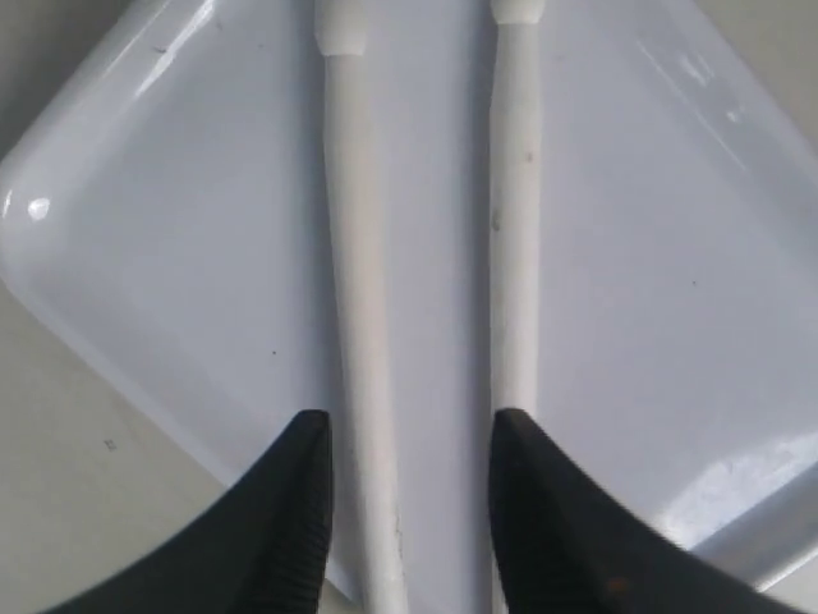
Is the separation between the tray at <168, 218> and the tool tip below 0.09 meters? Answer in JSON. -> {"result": false}
